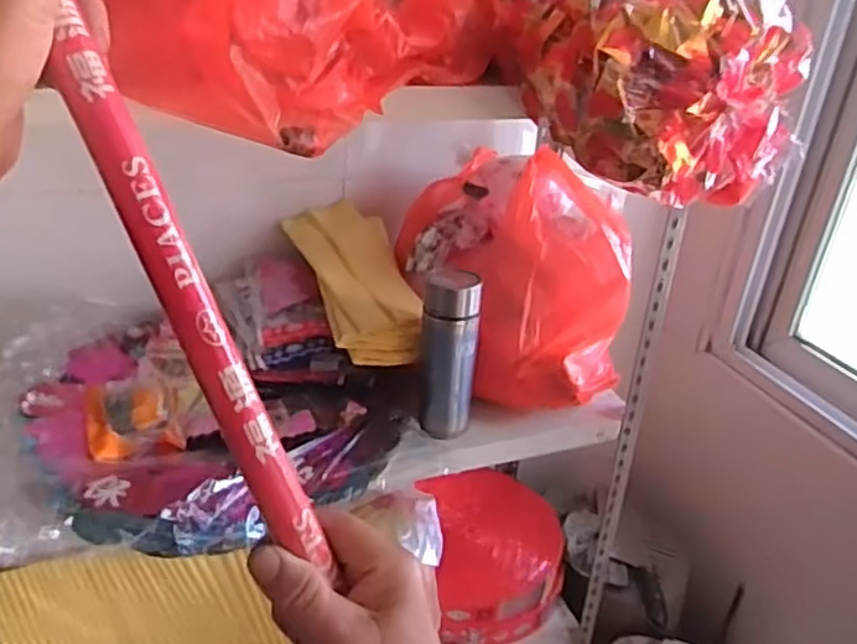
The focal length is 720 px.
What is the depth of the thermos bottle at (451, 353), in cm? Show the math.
Edge pixels: (454, 269), (442, 439)
Actual size ~ 20.2 cm
Size in pixels = sqrt((454 - 442)**2 + (439 - 269)**2) = 170 px
Distance from the camera = focal length * actual size / size in pixels = 720 * 20.2 / 170 = 85.6 cm
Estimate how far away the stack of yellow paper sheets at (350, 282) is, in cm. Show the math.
Edge pixels: (324, 206), (397, 366)
Actual size ~ 22.8 cm
Size in pixels = sqrt((397 - 324)**2 + (366 - 206)**2) = 176 px
Distance from the camera = focal length * actual size / size in pixels = 720 * 22.8 / 176 = 93.3 cm
